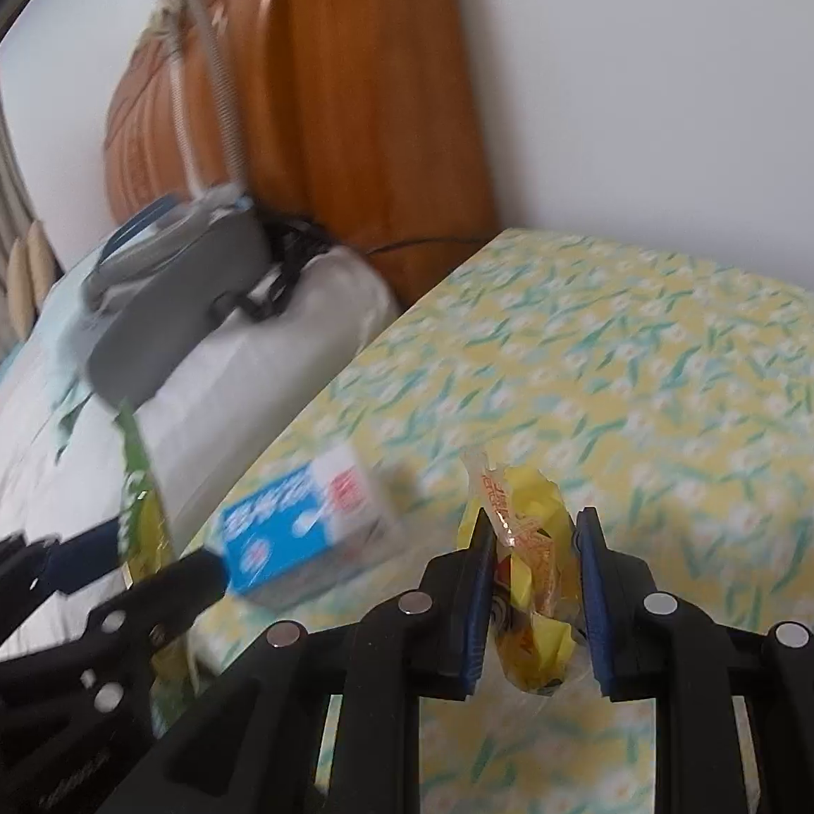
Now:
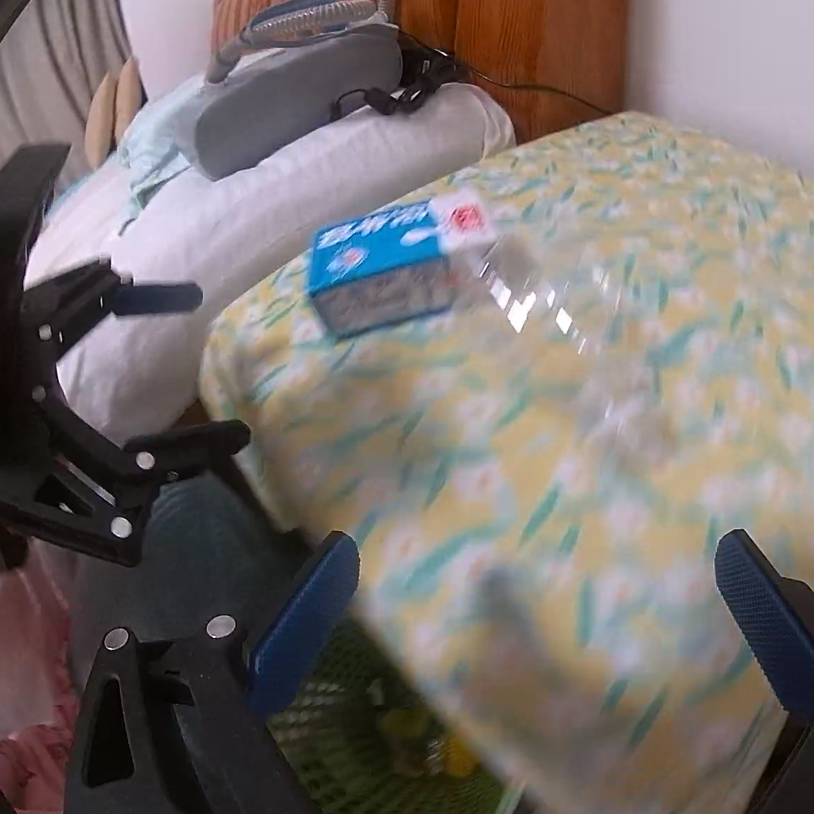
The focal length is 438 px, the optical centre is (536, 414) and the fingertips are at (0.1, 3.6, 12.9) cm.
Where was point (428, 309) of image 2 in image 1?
[342, 578]
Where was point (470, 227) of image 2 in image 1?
[350, 503]
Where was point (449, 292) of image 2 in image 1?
[354, 563]
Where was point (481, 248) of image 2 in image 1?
[365, 528]
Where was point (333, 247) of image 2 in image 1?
[239, 538]
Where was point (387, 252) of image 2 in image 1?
[286, 547]
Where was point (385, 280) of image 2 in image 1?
[294, 573]
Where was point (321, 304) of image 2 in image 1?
[251, 598]
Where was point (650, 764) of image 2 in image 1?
out of view
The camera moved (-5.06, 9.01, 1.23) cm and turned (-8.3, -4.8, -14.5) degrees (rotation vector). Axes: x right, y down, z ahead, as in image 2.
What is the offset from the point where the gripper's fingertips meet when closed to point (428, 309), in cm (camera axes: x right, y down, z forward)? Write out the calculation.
Match in image 1: (342, 578)
Lens distortion: too large to triangulate
Depth by eye: about 22.7 cm
Right of the camera: about -5.8 cm
Down from the camera: about -5.7 cm
Offset = (right, down, depth) - fingertips = (-5.8, -5.7, 22.7) - (0.1, 3.6, 12.9) = (-5.9, -9.3, 9.8) cm
If I closed now, would that point be between the fingertips? no
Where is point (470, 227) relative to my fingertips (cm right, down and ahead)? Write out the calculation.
Match in image 1: (350, 503)
Lens distortion: too large to triangulate
Depth by eye: about 21.1 cm
Right of the camera: about -3.4 cm
Down from the camera: about -9.7 cm
Offset = (right, down, depth) - fingertips = (-3.4, -9.7, 21.1) - (0.1, 3.6, 12.9) = (-3.5, -13.3, 8.2) cm
If I closed now, would that point be between the fingertips? no
